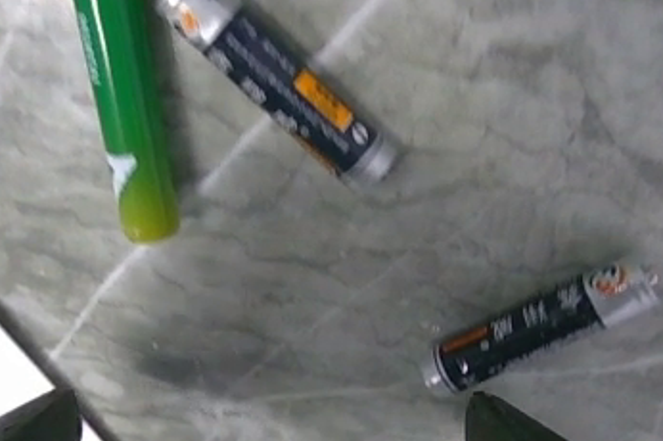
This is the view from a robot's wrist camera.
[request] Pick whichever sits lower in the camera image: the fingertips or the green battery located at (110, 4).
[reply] the fingertips
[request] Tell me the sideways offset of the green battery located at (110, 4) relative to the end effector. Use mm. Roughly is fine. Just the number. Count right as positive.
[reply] -22
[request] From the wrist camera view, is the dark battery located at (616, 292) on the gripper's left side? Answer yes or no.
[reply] no
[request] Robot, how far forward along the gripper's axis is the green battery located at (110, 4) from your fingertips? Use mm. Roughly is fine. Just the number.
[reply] 25
